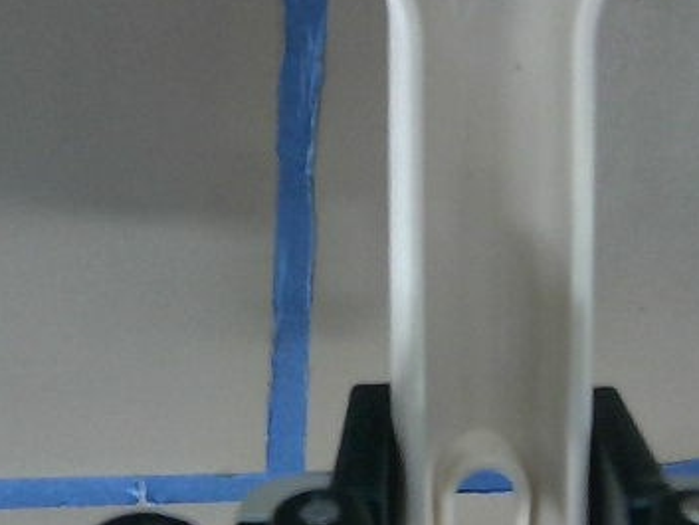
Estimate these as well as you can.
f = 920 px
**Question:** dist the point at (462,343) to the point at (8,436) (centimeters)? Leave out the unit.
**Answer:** 14.1

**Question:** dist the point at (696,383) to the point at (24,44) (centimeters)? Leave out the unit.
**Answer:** 19.0

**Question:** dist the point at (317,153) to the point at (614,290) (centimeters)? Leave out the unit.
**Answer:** 8.6

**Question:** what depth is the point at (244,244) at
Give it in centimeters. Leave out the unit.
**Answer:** 22.4

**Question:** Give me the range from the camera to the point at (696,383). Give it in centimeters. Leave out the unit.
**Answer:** 24.9

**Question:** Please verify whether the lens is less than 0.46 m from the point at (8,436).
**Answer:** yes

